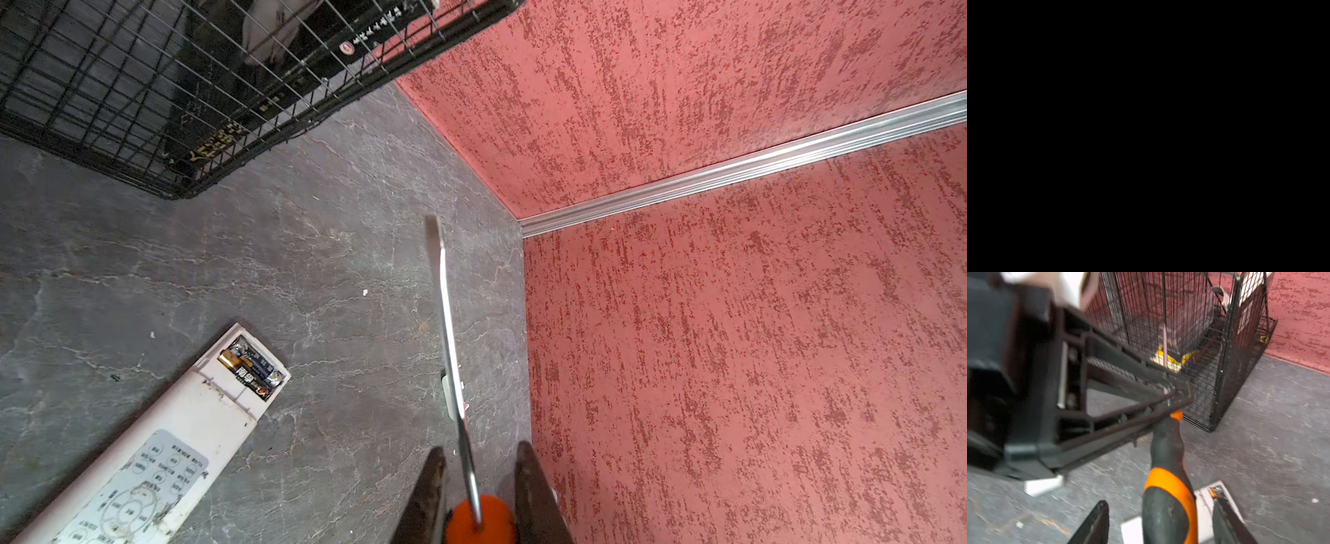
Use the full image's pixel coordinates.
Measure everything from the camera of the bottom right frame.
Q1. How far is the orange-and-black handle at pixel (1169, 520) from the end effector fingertips?
A. 3.0 centimetres
B. 1.4 centimetres
C. 6.6 centimetres
A1. B. 1.4 centimetres

